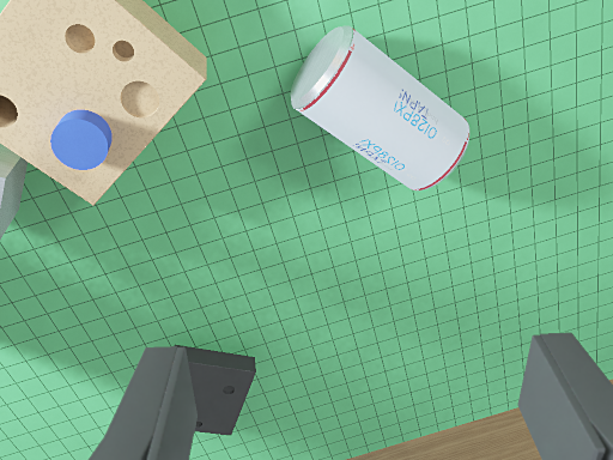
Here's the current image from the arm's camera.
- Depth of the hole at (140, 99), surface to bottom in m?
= 0.004
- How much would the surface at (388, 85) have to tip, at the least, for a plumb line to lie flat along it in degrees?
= 53
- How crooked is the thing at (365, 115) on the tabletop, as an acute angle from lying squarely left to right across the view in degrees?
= 37
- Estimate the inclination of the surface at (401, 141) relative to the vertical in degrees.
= 82
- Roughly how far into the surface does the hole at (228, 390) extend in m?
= 0.003
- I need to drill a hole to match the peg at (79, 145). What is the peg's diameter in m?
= 0.034
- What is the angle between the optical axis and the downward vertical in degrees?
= 31
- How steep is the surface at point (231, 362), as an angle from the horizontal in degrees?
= 89
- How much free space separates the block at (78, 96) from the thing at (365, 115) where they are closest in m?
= 0.061
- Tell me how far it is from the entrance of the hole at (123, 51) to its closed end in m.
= 0.010
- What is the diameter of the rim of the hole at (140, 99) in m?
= 0.024
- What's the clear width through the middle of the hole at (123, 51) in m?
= 0.013
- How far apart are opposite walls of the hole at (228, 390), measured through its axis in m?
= 0.011
